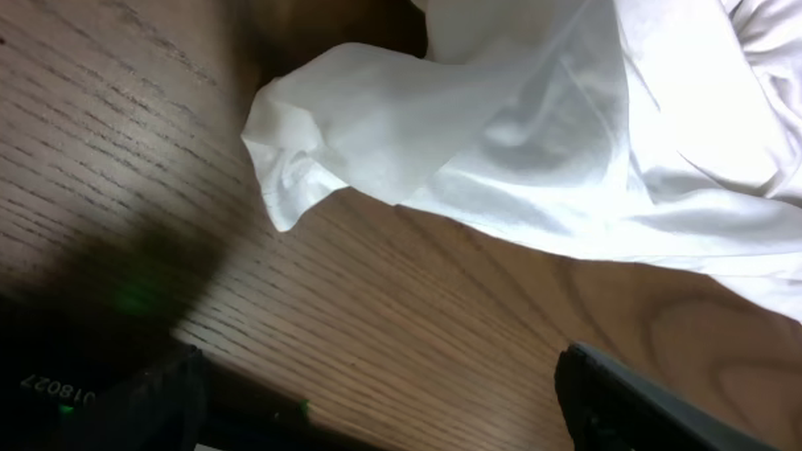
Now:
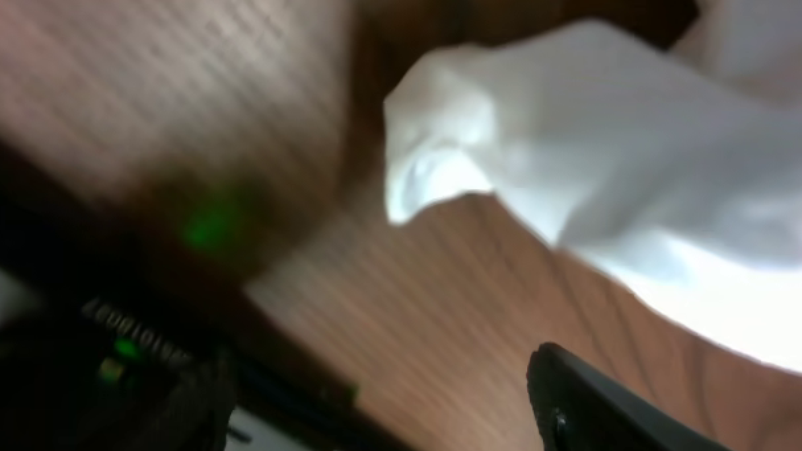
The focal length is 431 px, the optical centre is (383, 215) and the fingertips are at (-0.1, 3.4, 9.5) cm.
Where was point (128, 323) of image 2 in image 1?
[69, 389]
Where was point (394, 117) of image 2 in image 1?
[251, 146]
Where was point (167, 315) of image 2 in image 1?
[106, 376]
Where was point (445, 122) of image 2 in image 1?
[288, 138]
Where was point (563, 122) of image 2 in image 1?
[356, 113]
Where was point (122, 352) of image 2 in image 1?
[68, 416]
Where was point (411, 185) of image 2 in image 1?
[284, 197]
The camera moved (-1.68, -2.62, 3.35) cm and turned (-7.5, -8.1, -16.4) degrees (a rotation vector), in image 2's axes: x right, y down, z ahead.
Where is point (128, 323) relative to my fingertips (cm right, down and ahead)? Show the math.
In image 1: (69, 389)
Lens distortion: small
Without the rotation = (69, 389) rotated by (7.5, 8.1, 16.4) degrees = (137, 240)
Parallax in y = 240 - 323 = -83 px
Pixels from centre = 240 - 215 = 25 px
Depth = (focal length × move down - pixels from centre × move ahead) / parallax = (431 × (-2.62) - 25 × 3.35) / (-83) = (-1129.22 - 83.75) / (-83) = -1212.97 / (-83) = 14.6 cm
Right of the camera = (x - centre x) × depth / focal length = (128 - 383) × 14.6 / 431 = -8.6 cm
Down from the camera = (y - centre y) × depth / focal length = (323 - 215) × 14.6 / 431 = 3.7 cm
Offset = (right, down, depth) - fingertips = (-8.6, 3.7, 14.6) - (-0.1, 3.4, 9.5) = (-8.5, 0.3, 5.1) cm
Is that point where the fingertips would close? no
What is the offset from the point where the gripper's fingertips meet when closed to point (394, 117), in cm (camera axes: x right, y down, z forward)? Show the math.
In image 1: (251, 146)
Lens distortion: small
Without the rotation = (251, 146) rotated by (7.5, 8.1, 16.4) degrees = (344, 64)
Parallax in y = 64 - 117 = -53 px
Pixels from centre = 64 - 215 = -151 px
Depth = (focal length × move down - pixels from centre × move ahead) / parallax = (431 × (-2.62) - (-151) × 3.35) / (-53) = (-1129.22 - (-505.85)) / (-53) = -623.37 / (-53) = 11.8 cm
Right of the camera = (x - centre x) × depth / focal length = (394 - 383) × 11.8 / 431 = 0.3 cm
Down from the camera = (y - centre y) × depth / focal length = (117 - 215) × 11.8 / 431 = -2.7 cm
Offset = (right, down, depth) - fingertips = (0.3, -2.7, 11.8) - (-0.1, 3.4, 9.5) = (0.4, -6.1, 2.3) cm
Is that point where the fingertips would close? no
